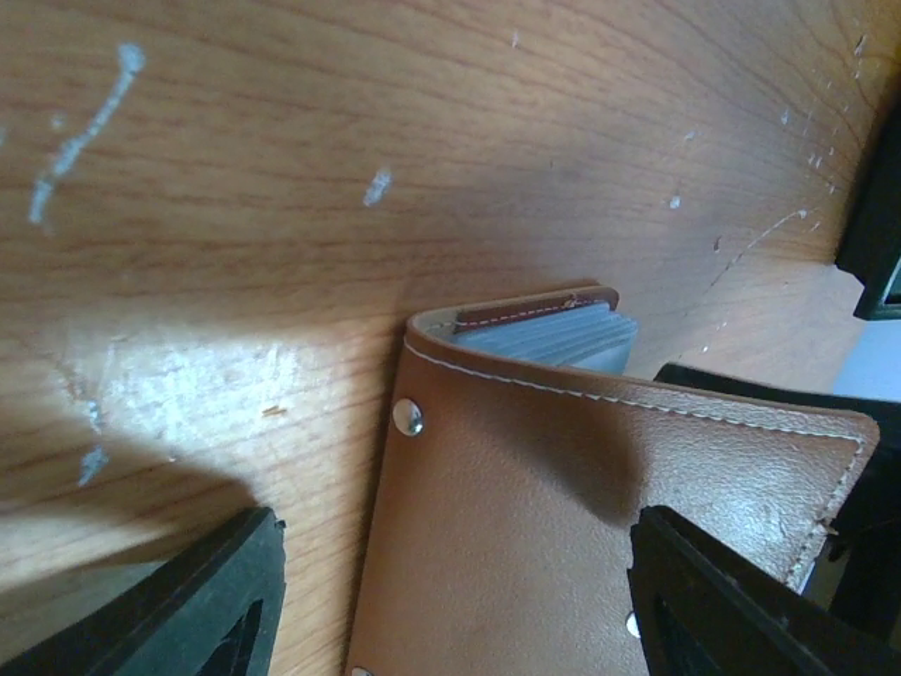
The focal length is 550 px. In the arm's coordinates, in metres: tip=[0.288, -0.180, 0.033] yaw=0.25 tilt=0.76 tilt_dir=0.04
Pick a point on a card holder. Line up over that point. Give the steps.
Card holder: pixel (521, 465)
Going straight down, the gripper lands at: (404, 496)
Error right in the image ≈ 0.015 m
Error up in the image ≈ 0.009 m
Image right, in the arm's axes = (cos(yaw), sin(yaw)) = (cos(0.25), sin(0.25)) = (0.969, 0.247)
Image up, in the arm's axes = (-sin(yaw), cos(yaw)) = (-0.247, 0.969)
Move = error right * image right + error up * image up = 0.015 * (0.969, 0.247) + 0.009 * (-0.247, 0.969) = (0.012, 0.012) m
Goal = tip + move = (0.288, -0.180) + (0.012, 0.012) = (0.300, -0.168) m
Distance to move = sqrt(0.012^2 + 0.012^2) = 0.017 m
Lined up to begin with (within 0.02 m)? 0.017 < 0.02, so yes
